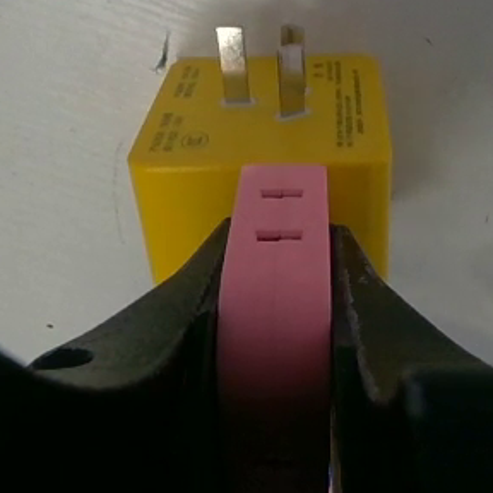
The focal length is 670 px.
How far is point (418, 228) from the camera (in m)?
0.228
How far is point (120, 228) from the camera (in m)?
0.229
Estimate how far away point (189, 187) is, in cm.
14.9
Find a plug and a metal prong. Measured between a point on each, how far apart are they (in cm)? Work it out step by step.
Plug: at (230, 110), depth ≈ 16.6 cm
Metal prong: at (230, 36), depth ≈ 16.7 cm
Offset in the image plane ≈ 1.8 cm
Depth offset = 16.7 − 16.6 = 0.1 cm
Distance = √(offset in the image plane² + depth offset²) = √(1.8² + 0.1²) = 1.8 cm
